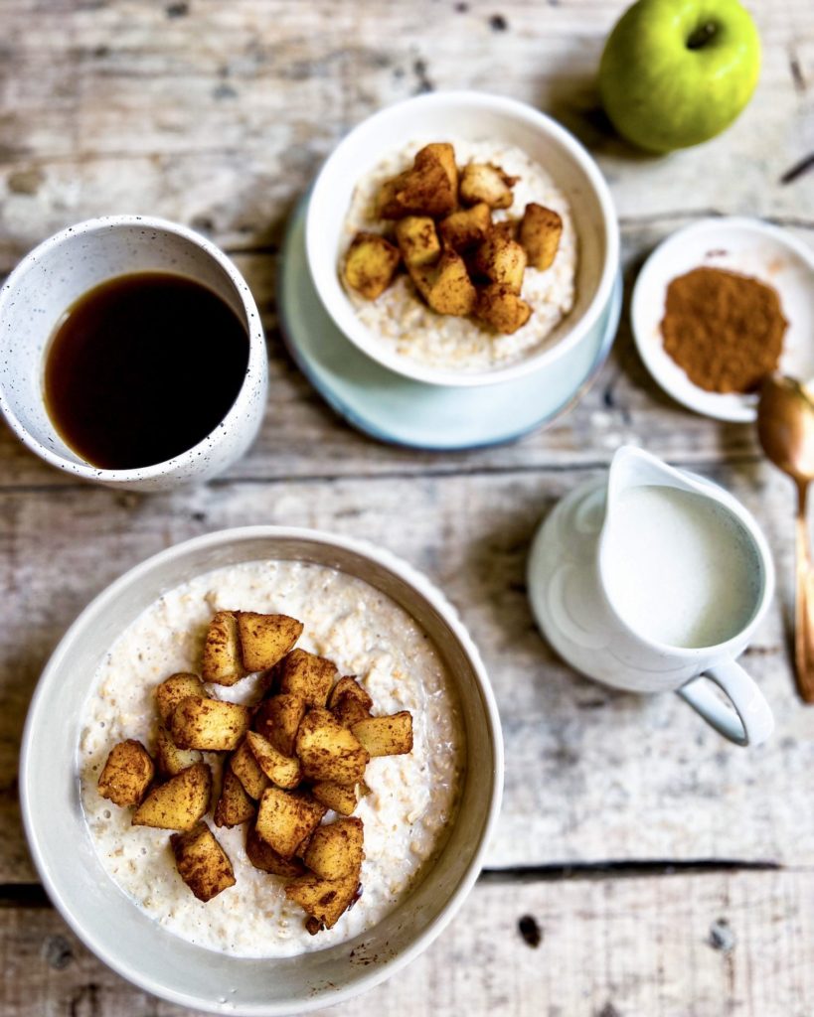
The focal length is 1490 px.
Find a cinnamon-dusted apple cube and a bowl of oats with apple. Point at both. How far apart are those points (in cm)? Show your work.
Cinnamon-dusted apple cube: pixel (202, 862), depth ≈ 51.6 cm
Bowl of oats with apple: pixel (461, 238), depth ≈ 57.3 cm
Gap in the image plane ≈ 24.4 cm
Depth gap = 57.3 - 51.6 = 5.7 cm
Straight-line distance = √(gap in the image plane² + depth gap²) = √(24.4² + 5.7²) = 25.1 cm
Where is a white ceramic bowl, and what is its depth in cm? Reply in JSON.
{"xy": [473, 128], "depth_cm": 60.2}
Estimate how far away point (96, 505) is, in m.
0.61
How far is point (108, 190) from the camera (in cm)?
62.1
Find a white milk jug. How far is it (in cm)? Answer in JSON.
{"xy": [656, 588], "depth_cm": 55.3}
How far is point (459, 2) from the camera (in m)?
0.64
